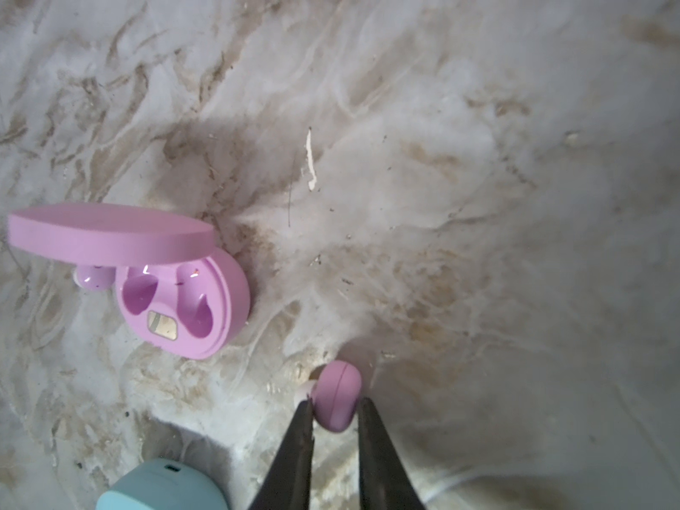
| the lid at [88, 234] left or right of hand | Left. |
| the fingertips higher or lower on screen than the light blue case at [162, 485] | Higher. |
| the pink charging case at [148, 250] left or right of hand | Left. |
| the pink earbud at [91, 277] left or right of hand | Left. |
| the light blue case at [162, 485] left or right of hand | Left. |
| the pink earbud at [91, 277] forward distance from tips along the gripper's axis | 2.1 inches. |
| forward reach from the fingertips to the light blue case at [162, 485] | 0.2 inches. |
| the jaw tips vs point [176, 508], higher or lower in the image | Higher. |
